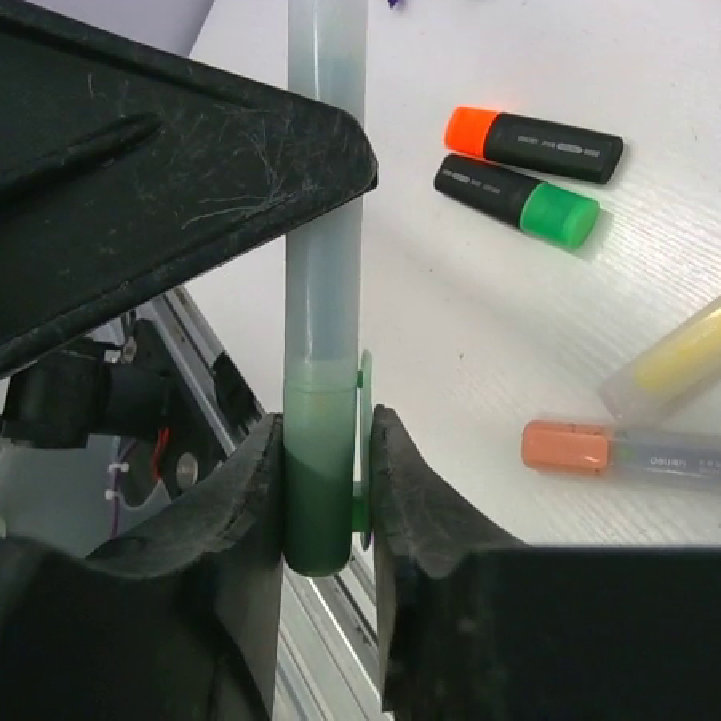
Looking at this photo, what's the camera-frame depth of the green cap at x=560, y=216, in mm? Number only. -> 305
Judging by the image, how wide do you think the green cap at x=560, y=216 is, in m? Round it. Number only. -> 0.03
